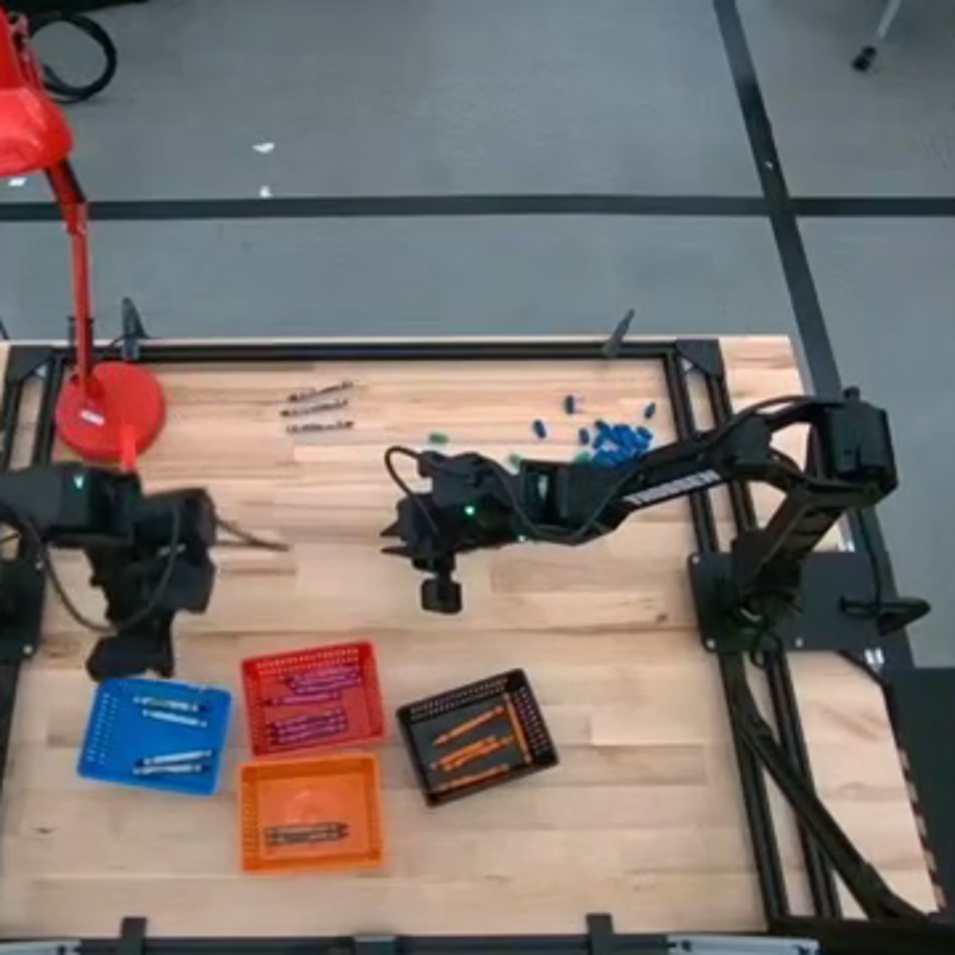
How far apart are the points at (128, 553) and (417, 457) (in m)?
0.341
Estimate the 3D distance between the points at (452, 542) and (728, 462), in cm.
30.0
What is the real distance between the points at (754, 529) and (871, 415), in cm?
24.6
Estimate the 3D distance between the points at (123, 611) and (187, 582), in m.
0.072
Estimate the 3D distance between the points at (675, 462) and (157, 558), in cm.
50.8
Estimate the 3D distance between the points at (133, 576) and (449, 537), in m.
0.327
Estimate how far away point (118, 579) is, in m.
0.829
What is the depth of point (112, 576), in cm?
82.7
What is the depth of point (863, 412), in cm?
69.0
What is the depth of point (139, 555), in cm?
83.4
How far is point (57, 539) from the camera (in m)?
0.753
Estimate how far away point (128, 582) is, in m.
0.832
